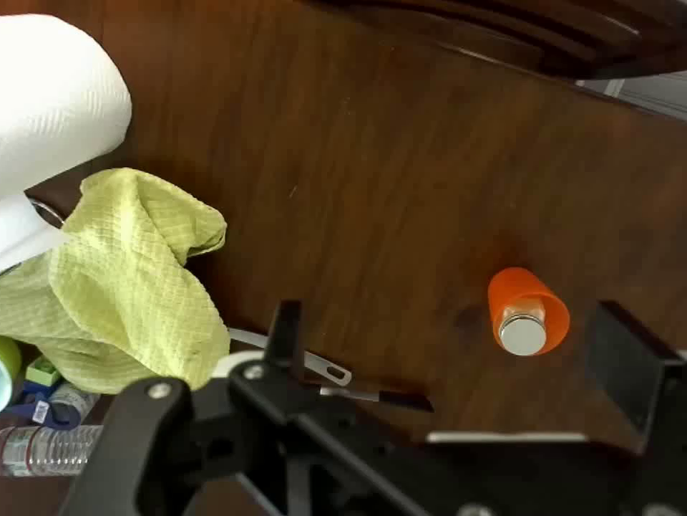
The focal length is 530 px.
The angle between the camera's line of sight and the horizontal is 65°.
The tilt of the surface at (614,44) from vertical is 10°.
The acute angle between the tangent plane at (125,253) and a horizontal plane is 34°.
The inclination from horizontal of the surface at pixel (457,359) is 0°.
